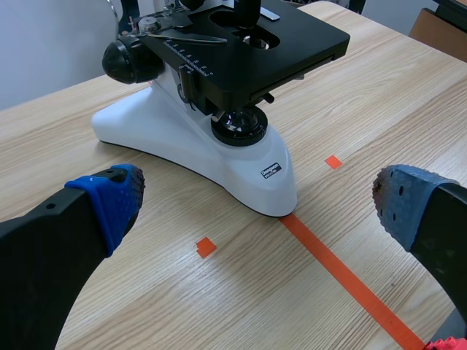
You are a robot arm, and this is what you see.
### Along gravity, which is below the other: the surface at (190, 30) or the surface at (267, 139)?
The surface at (267, 139)

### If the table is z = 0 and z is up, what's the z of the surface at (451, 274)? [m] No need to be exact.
Approx. 0.22 m

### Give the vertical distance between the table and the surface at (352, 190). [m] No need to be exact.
Approx. 0.00 m

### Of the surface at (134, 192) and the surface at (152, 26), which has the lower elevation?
The surface at (152, 26)

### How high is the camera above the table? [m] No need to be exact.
Approx. 0.30 m

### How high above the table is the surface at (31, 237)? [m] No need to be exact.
Approx. 0.24 m

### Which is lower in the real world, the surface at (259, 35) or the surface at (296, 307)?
The surface at (296, 307)

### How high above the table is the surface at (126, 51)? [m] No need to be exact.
Approx. 0.15 m

